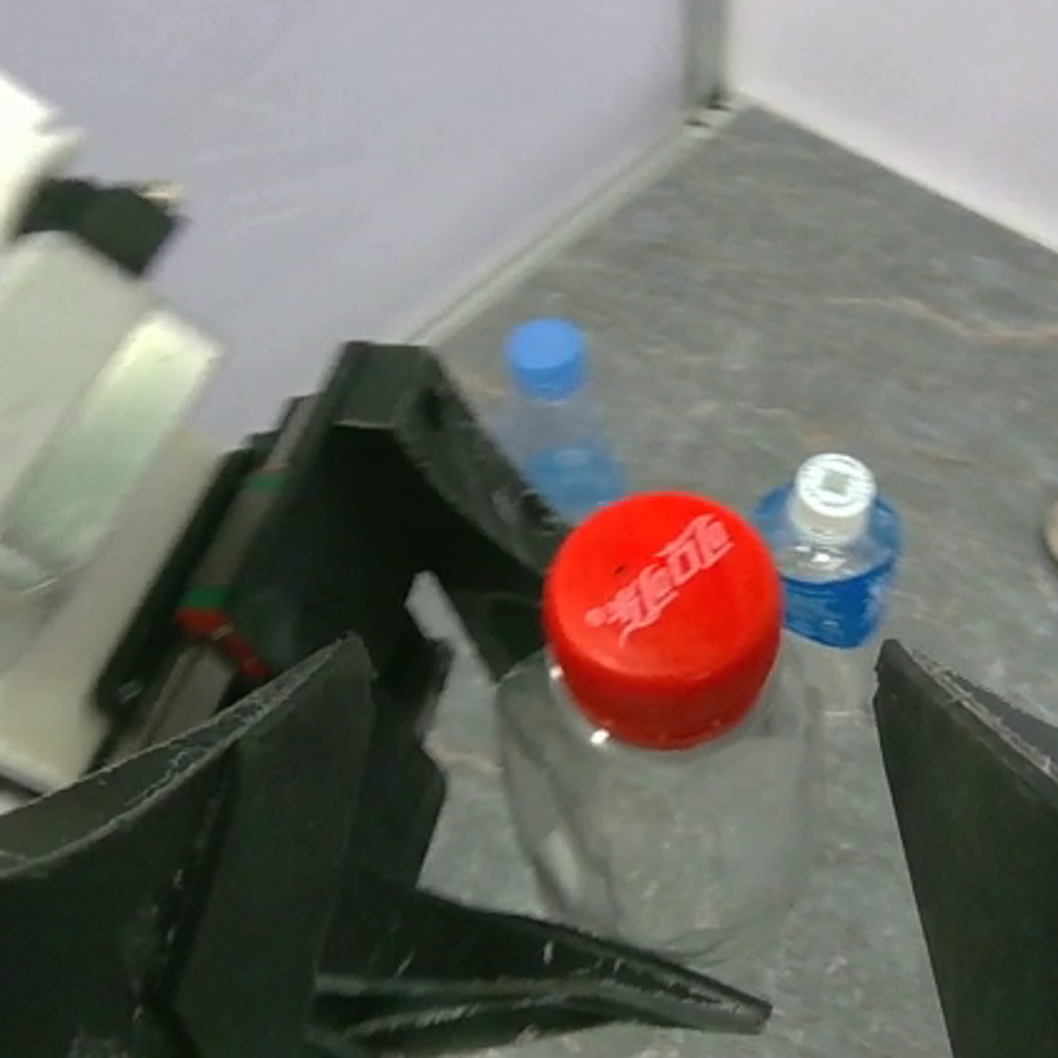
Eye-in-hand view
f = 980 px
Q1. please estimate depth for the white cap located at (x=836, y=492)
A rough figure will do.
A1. about 39 cm

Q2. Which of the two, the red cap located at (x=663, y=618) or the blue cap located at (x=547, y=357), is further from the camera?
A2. the blue cap

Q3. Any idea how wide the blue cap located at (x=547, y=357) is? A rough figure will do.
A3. about 3 cm

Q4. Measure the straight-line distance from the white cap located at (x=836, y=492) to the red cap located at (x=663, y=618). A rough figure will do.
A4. about 29 cm

